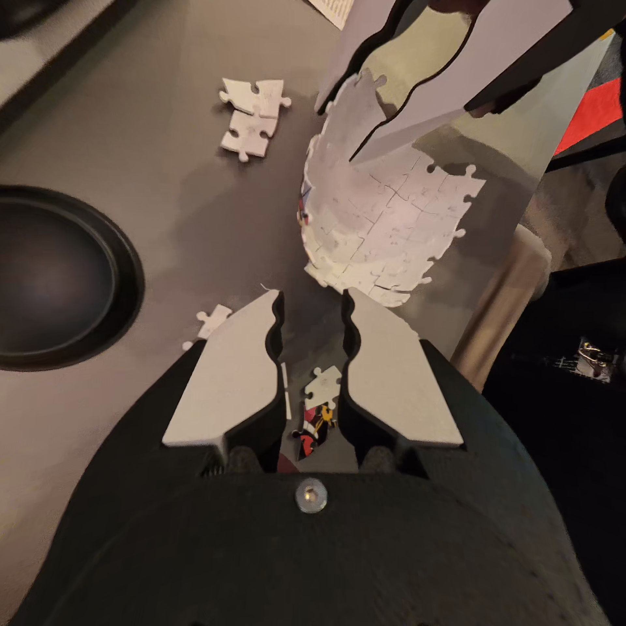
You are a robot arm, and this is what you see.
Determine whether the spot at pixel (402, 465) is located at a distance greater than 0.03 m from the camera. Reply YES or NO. YES
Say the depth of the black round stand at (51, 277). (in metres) 0.13
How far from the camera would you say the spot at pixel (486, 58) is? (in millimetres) 114
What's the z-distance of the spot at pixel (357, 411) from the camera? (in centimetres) 7
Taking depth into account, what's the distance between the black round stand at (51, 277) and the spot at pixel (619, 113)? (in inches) 69
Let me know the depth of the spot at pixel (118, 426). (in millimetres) 65
